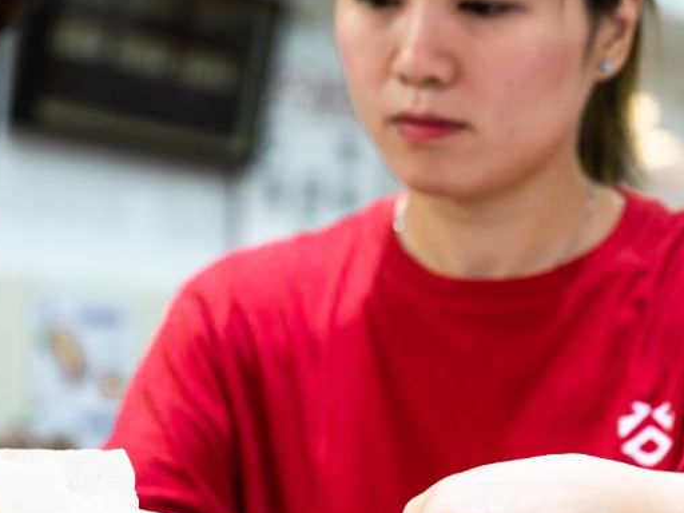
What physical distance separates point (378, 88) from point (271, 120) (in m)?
2.04

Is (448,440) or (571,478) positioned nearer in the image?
(571,478)

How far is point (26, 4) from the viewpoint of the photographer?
1929mm

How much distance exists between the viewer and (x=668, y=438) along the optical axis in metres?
1.48

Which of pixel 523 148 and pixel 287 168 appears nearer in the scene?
pixel 523 148

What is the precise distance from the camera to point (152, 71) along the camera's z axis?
3246mm

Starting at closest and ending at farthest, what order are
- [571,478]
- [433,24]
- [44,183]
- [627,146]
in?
[571,478] → [433,24] → [627,146] → [44,183]

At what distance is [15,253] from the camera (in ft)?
10.1

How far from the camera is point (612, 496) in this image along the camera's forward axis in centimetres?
107

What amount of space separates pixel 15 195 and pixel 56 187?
9cm

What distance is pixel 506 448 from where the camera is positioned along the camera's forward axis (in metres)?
1.50

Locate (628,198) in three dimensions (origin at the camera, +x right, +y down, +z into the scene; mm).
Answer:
(261, -53, 1652)

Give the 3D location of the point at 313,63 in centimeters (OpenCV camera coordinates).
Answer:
(-6, -39, 361)

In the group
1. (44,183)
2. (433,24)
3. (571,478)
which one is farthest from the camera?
(44,183)

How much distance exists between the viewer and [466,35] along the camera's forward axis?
4.84 feet

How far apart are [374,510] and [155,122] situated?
184cm

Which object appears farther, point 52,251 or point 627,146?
point 52,251

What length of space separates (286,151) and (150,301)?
0.48 m

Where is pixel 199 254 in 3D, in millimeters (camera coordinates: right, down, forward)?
(-269, -4, 3382)

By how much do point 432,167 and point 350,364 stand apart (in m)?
0.19

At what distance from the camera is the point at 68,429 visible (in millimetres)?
3121

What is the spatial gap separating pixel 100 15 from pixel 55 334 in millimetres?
567

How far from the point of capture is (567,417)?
1.51m
